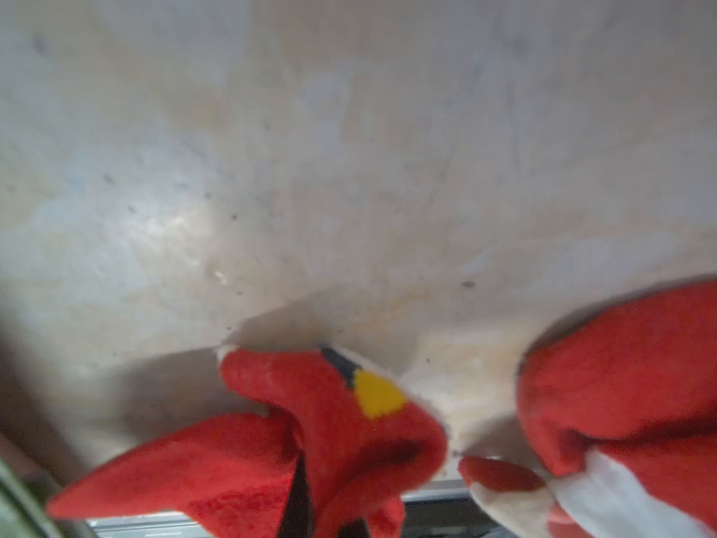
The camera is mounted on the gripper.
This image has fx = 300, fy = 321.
distance from camera to the point at (199, 336) (metres): 0.066
depth to the point at (36, 495) (metres): 0.077
depth reading for the point at (413, 76) (metres): 0.045
depth to the point at (632, 345) (metres): 0.078
the point at (254, 316) range from camera (metres): 0.065
camera range to the point at (8, 415) (metres): 0.073
sensor-to-point at (447, 167) distance (metres): 0.052
